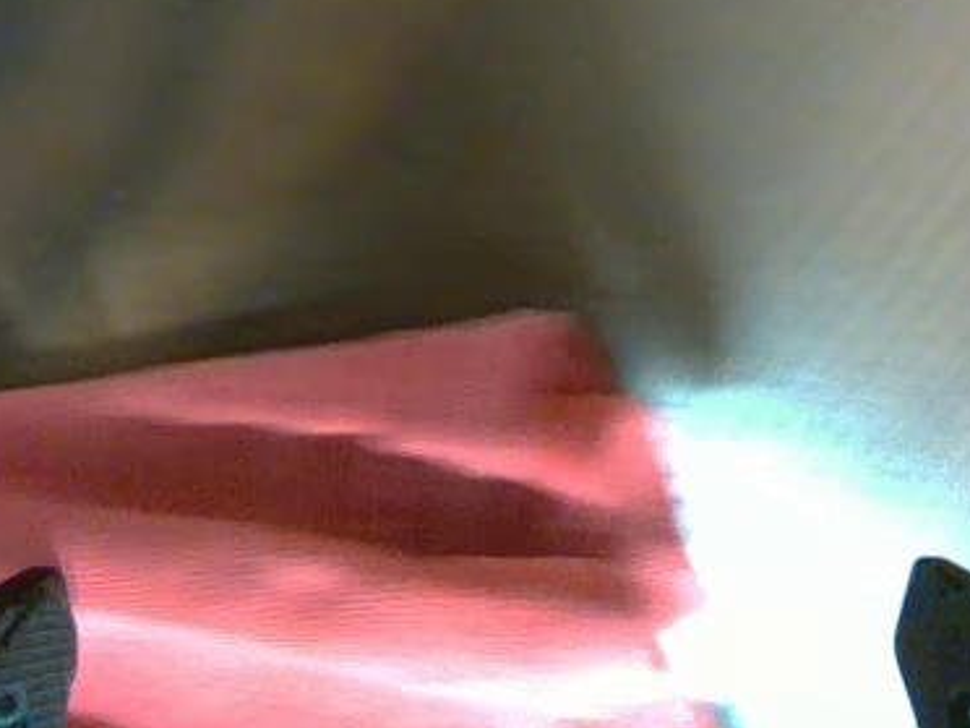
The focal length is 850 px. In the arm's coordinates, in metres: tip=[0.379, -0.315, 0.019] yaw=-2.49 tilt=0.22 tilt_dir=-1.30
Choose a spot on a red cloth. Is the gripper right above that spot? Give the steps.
Red cloth: at (355, 530)
Going straight down, the gripper lands at: (461, 520)
Offset right in the picture ≈ -0.015 m
Offset up in the picture ≈ -0.001 m
Picture right, in the arm's axes = (cos(yaw), sin(yaw)) = (cos(-2.49), sin(-2.49)) = (-0.795, -0.606)
Picture up, in the arm's axes = (-sin(yaw), cos(yaw)) = (0.606, -0.795)
Move = offset right × picture right + offset up × picture up = -0.015 × (-0.795, -0.606) + (-0.001) × (0.606, -0.795) = (0.011, 0.010) m
Target = tip + move = (0.379, -0.315) + (0.011, 0.010) = (0.390, -0.305) m
Length of the move = √(0.011² + 0.010²) = 0.015 m
Lined up (within 0.02 m)? 0.015 < 0.02, so yes
